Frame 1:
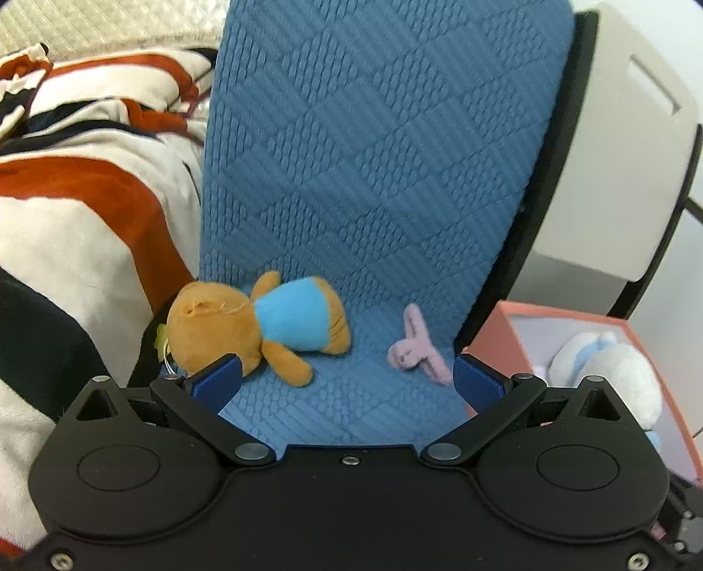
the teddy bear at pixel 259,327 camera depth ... 34.5 cm.
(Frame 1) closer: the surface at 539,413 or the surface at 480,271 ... The surface at 539,413.
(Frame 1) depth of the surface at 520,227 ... 32.8 cm.
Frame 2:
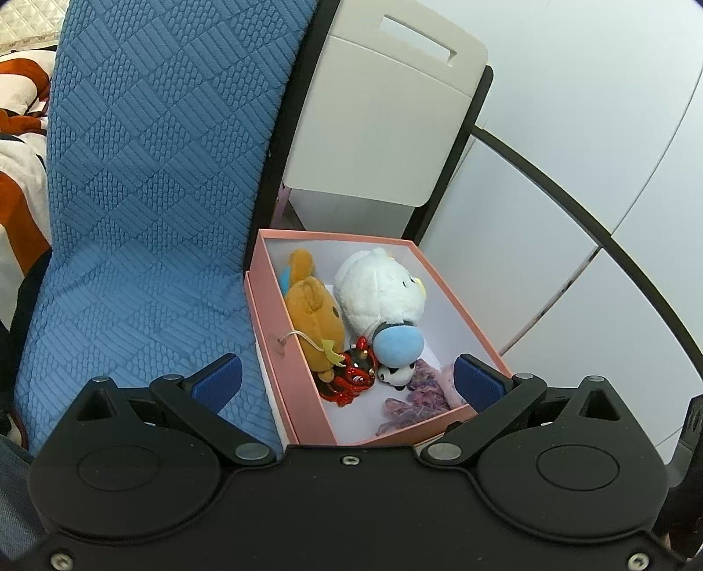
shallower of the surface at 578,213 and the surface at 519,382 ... The surface at 519,382.
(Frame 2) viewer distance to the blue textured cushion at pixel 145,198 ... 41.1 cm.
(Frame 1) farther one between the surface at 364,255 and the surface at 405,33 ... The surface at 364,255.
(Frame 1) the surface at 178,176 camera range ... 40.0 cm.
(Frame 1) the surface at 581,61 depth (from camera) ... 21.0 cm.
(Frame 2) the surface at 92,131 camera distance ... 30.4 cm.
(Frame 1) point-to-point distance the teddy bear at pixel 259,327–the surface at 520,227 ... 30.8 cm.
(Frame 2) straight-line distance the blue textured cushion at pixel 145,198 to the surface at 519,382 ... 51.1 cm.
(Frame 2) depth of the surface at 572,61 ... 39.1 cm.
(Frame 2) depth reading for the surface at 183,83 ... 33.3 cm.
